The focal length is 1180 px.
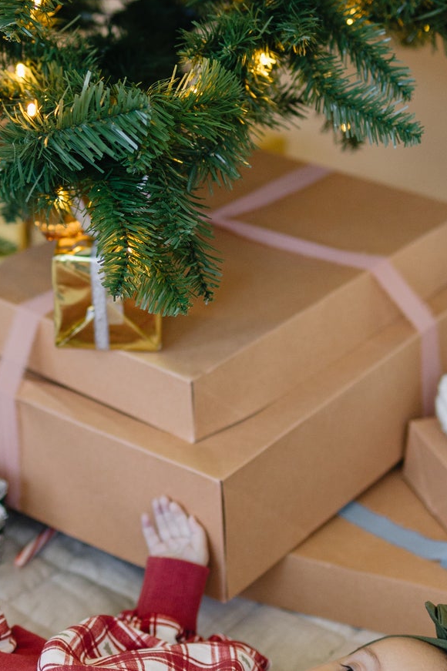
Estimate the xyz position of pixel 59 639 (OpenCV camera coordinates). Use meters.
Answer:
(-0.14, 0.27, 1.03)

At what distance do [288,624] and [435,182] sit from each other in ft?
3.02

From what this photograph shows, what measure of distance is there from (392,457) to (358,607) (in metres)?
0.20

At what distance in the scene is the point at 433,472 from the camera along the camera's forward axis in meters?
1.27

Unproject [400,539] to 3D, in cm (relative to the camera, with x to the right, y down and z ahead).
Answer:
(18, 21, 124)

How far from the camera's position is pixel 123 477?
1165mm

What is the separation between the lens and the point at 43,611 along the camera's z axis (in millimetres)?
1216

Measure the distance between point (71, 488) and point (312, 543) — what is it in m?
0.26

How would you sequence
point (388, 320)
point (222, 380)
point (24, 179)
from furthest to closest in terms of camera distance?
point (388, 320), point (222, 380), point (24, 179)

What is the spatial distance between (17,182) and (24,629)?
0.45 meters

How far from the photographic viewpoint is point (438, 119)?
6.14 feet

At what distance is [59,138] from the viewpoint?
0.92 metres

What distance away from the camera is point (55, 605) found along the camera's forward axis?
1226mm

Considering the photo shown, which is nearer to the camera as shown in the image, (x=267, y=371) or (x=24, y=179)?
(x=24, y=179)

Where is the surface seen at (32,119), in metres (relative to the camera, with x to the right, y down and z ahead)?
(-0.15, -0.17, 0.93)

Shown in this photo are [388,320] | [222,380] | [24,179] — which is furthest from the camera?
[388,320]

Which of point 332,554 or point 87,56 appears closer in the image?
point 87,56

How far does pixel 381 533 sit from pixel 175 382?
0.30m

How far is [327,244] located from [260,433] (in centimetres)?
28

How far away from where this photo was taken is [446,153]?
1.89 m

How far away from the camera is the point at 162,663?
103cm

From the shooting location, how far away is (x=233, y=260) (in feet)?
4.24
